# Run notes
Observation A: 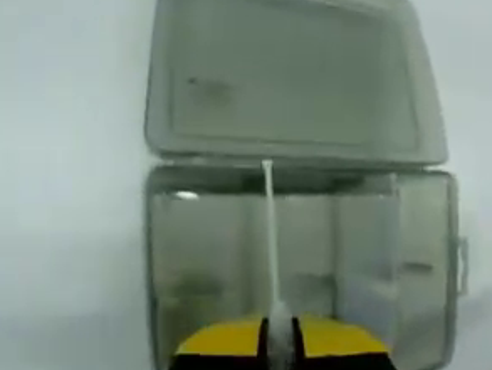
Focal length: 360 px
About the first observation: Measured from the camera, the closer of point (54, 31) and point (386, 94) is point (54, 31).
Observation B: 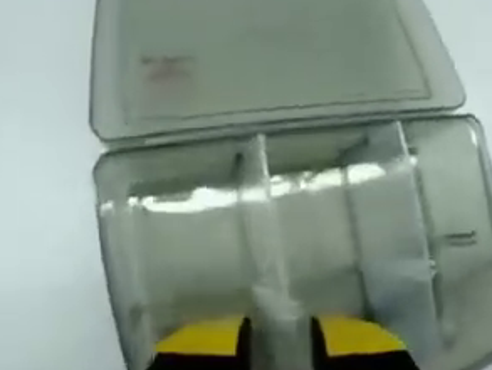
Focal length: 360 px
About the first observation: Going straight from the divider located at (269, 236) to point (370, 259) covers 55 millimetres.
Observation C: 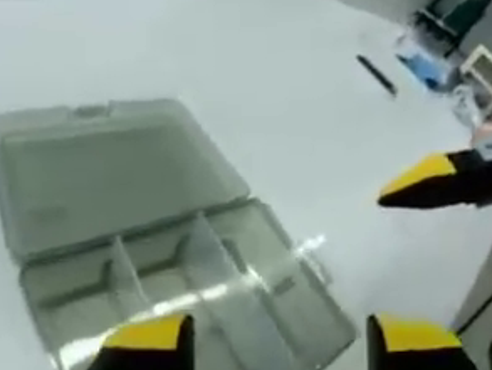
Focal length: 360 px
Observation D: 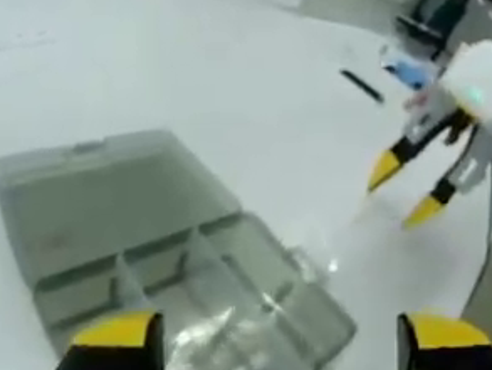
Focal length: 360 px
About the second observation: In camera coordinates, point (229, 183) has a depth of 162 millimetres.
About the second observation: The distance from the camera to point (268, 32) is 160 millimetres.
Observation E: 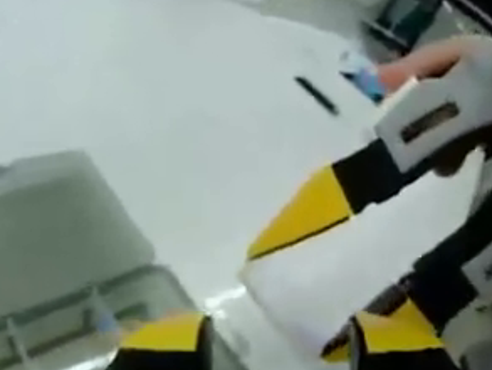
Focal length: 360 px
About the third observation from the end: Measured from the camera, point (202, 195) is 261 millimetres away.
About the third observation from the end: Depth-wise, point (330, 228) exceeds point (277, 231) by 92 millimetres.
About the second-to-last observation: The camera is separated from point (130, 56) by 465 millimetres.
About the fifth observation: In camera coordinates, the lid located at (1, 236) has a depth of 198 millimetres.
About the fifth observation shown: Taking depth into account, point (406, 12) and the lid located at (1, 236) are 2172 millimetres apart.
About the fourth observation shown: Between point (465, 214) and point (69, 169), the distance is 529 millimetres.
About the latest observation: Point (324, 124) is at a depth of 623 millimetres.
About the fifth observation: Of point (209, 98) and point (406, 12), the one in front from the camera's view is point (209, 98).
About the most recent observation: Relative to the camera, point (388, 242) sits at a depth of 451 millimetres.
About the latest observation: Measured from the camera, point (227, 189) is 372 millimetres away.
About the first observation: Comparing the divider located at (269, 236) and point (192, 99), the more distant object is the divider located at (269, 236).
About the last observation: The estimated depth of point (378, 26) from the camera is 1777 millimetres.
